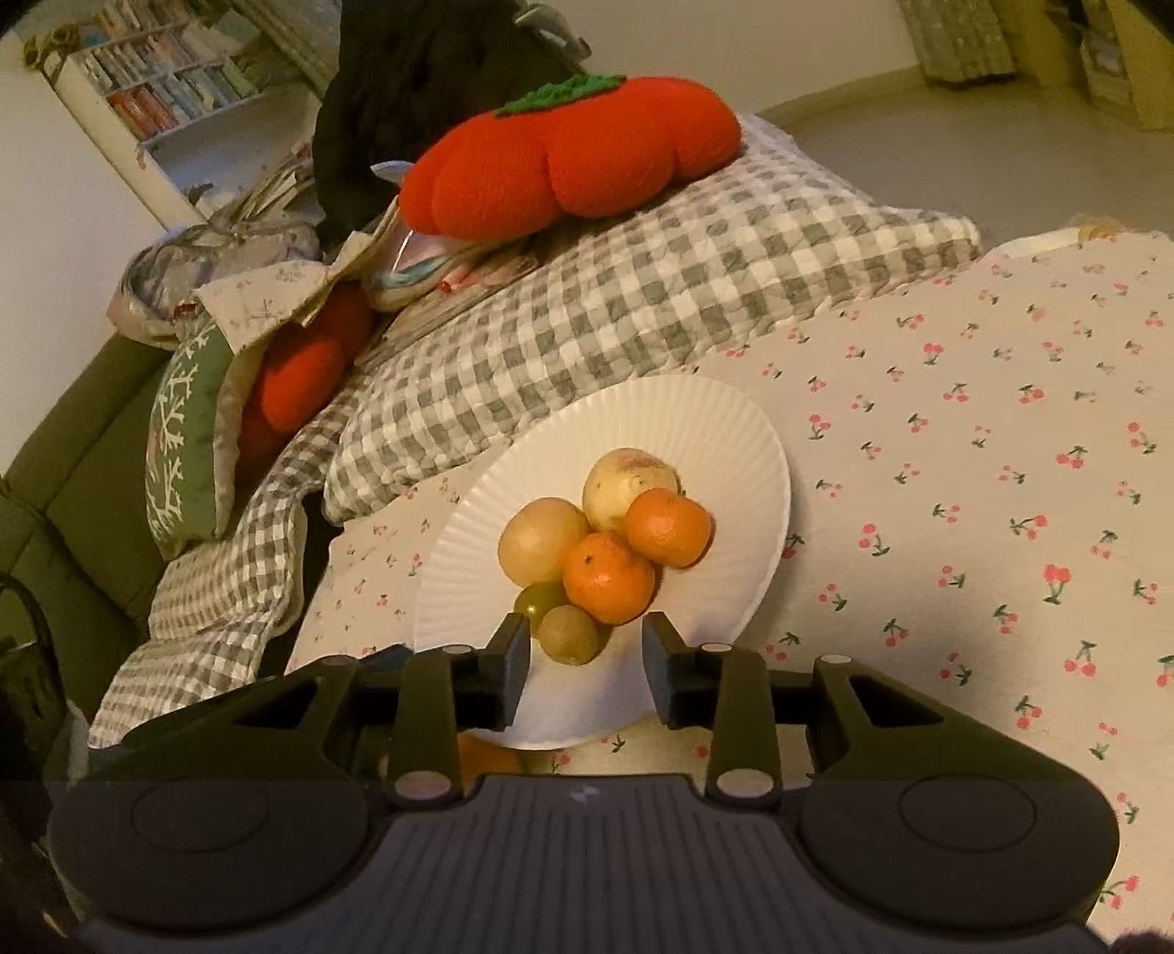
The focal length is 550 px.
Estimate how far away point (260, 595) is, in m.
0.465
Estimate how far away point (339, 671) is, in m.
0.084
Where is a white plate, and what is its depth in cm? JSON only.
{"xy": [723, 448], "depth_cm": 25.4}
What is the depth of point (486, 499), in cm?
33.3
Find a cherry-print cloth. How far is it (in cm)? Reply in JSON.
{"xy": [976, 428], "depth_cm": 21.5}
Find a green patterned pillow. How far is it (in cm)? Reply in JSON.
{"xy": [205, 385], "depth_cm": 51.3}
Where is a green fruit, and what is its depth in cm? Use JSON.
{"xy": [569, 634], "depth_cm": 22.8}
